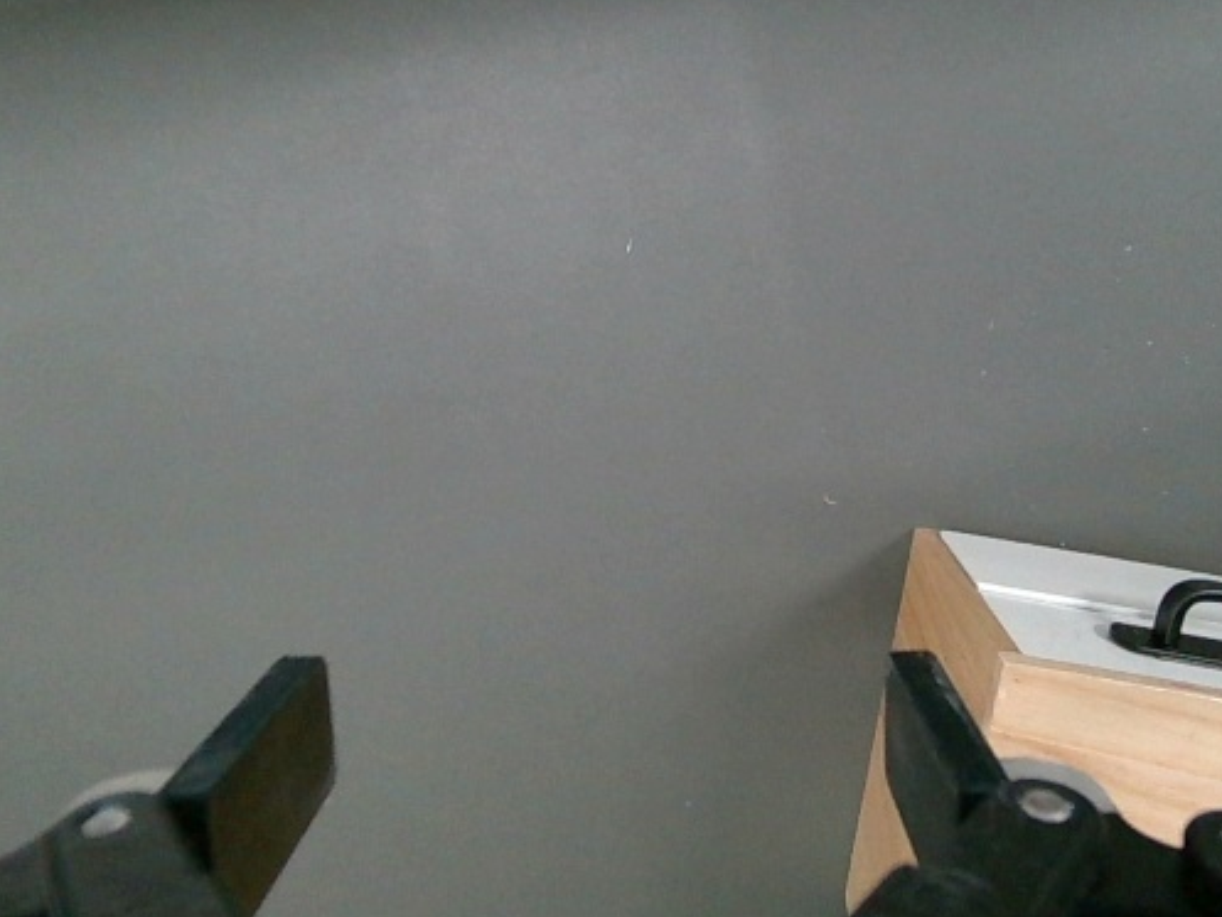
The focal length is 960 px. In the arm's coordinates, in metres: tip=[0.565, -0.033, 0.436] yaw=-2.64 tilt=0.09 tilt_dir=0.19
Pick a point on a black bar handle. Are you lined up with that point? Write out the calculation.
Black bar handle: at (1186, 593)
Spot straight below the gripper: (716, 411)
Offset right in the picture ≈ 0.224 m
Offset up in the picture ≈ -0.068 m
Picture right, in the arm's axes = (cos(yaw), sin(yaw)) = (cos(-2.64), sin(-2.64)) = (-0.877, -0.481)
Picture up, in the arm's axes = (-sin(yaw), cos(yaw)) = (0.481, -0.877)
Move = offset right × picture right + offset up × picture up = 0.224 × (-0.877, -0.481) + (-0.068) × (0.481, -0.877) = (-0.229, -0.048) m
Target = tip + move = (0.565, -0.033) + (-0.229, -0.048) = (0.336, -0.081) m
Distance to move = √((-0.229)² + (-0.048)²) = 0.234 m
Lined up (within 0.02 m)? 0.234 ≥ 0.02, so no
